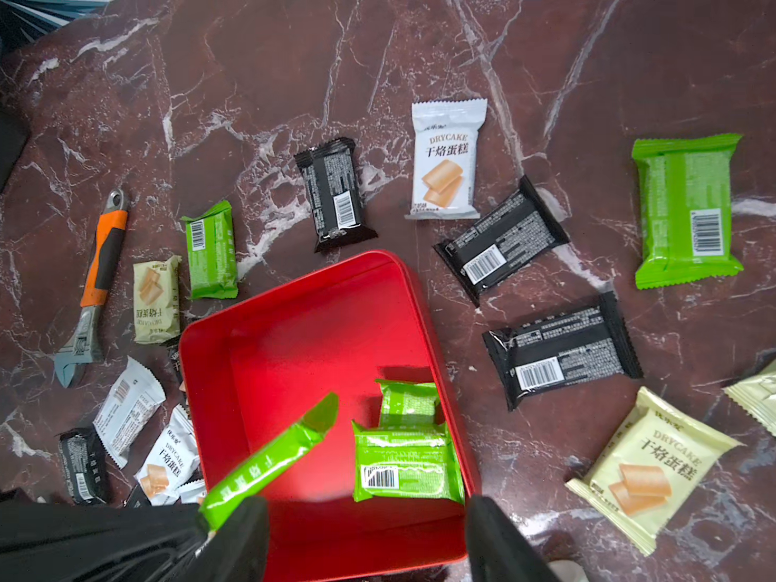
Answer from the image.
Query: How far must I translate sideways so my jaws align with the red storage box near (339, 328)? Tell me briefly.
Result: Probably 22 millimeters to the left.
Query: Could you work out how far sideways the hand has to go to line up with the black cookie packet near (572, 348)? Tell me briefly.
Result: Approximately 135 millimeters to the right.
Query: Measured only along the gripper's pointing direction, how far away from the fingertips is the red storage box? Answer in a sentence.
Result: I'd say 195 millimeters.
